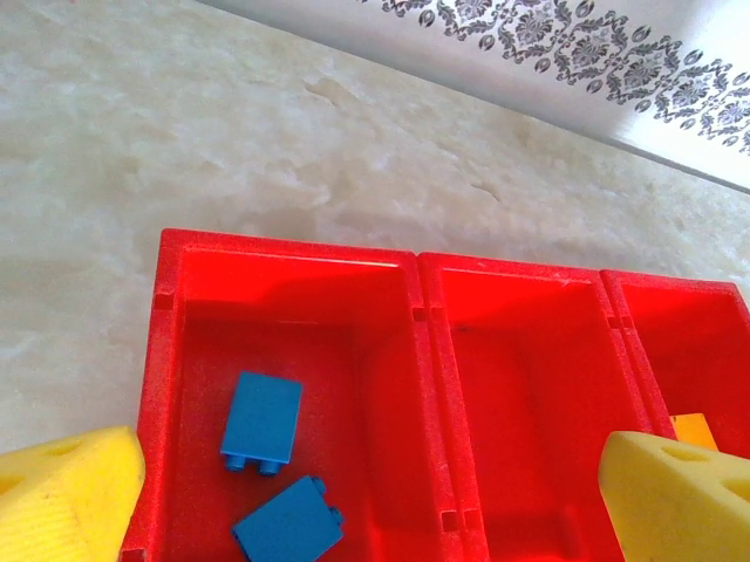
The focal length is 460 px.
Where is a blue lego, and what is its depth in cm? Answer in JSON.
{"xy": [261, 424], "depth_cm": 21.6}
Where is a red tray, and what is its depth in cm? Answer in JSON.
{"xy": [470, 383], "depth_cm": 29.8}
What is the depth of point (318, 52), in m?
0.398
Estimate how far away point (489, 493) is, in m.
0.269
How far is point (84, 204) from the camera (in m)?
0.270
